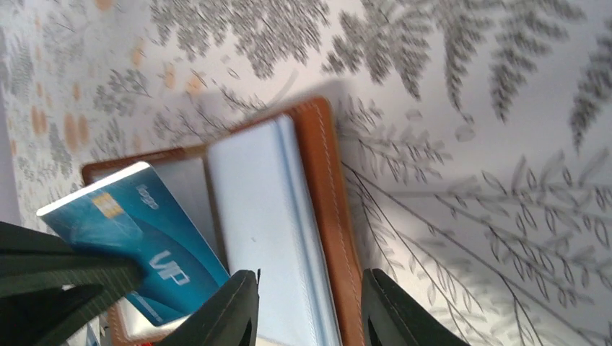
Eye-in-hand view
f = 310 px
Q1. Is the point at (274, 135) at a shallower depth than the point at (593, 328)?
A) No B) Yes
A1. A) No

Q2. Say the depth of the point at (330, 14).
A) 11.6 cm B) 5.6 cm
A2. A) 11.6 cm

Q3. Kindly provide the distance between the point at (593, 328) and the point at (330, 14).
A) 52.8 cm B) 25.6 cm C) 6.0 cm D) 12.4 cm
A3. D) 12.4 cm

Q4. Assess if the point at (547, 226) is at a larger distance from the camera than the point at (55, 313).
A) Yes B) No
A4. B) No

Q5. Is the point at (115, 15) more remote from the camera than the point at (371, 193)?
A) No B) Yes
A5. B) Yes

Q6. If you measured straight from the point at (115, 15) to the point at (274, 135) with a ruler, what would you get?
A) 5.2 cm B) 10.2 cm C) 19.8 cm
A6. C) 19.8 cm

